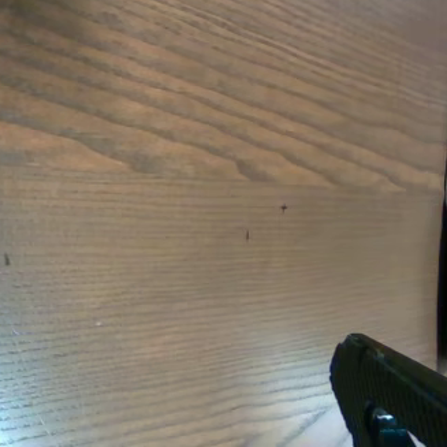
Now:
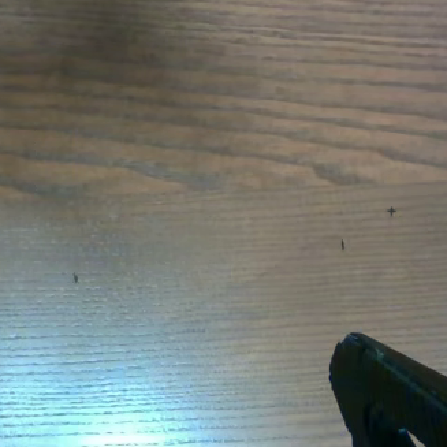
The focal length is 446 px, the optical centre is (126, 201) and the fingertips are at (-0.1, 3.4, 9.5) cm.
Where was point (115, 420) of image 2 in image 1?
[34, 412]
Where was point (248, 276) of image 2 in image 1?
[172, 262]
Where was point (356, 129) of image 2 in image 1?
[270, 131]
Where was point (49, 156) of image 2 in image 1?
out of view
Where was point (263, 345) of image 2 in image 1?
[177, 326]
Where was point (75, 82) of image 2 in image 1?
[29, 28]
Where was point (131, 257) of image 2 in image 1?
[69, 238]
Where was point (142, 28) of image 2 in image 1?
out of view
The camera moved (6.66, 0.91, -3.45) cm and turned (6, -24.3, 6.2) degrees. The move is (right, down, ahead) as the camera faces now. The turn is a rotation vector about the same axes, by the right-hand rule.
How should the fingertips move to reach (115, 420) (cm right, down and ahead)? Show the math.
Same point in image 1: (34, 412)
Lens distortion: small
Corrected for the turn = (34, 412) rotated by (-6, 24.3, -6.2) degrees = (254, 475)
Parallax in x = 254 − 115 = 139 px
Pixels from centre = 254 − 126 = 128 px
Depth = (focal length × move right − pixels from centre × move ahead) ÷ parallax = (446 × 6.66 − 128 × (-3.45)) ÷ 139 = (2970.36 − (-441.6)) ÷ 139 = 3411.96 ÷ 139 = 24.5 cm
Right of the camera = (x − centre x) × depth ÷ focal length = (115 − 126) × 24.5 ÷ 446 = -0.6 cm
Down from the camera = (y − centre y) × depth ÷ focal length = (420 − 201) × 24.5 ÷ 446 = 12.0 cm
From the fingertips = (right, down, depth) − fingertips = (-0.6, 12.0, 24.5) − (-0.1, 3.4, 9.5) = (-0.5, 8.6, 15.0) cm
Between the fingers? no
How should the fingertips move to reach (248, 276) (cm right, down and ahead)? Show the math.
Same point in image 1: (172, 262)
Lens distortion: small
Corrected for the turn = (172, 262) rotated by (-6, 24.3, -6.2) degrees = (400, 307)
Parallax in x = 400 − 248 = 152 px
Pixels from centre = 400 − 126 = 274 px
Depth = (focal length × move right − pixels from centre × move ahead) ÷ parallax = (446 × 6.66 − 274 × (-3.45)) ÷ 152 = (2970.36 − (-945.3)) ÷ 152 = 3915.66 ÷ 152 = 25.8 cm
Right of the camera = (x − centre x) × depth ÷ focal length = (248 − 126) × 25.8 ÷ 446 = 7.1 cm
Down from the camera = (y − centre y) × depth ÷ focal length = (276 − 201) × 25.8 ÷ 446 = 4.3 cm
From the fingertips = (right, down, depth) − fingertips = (7.1, 4.3, 25.8) − (-0.1, 3.4, 9.5) = (7.2, 0.9, 16.3) cm
Between the fingers? no
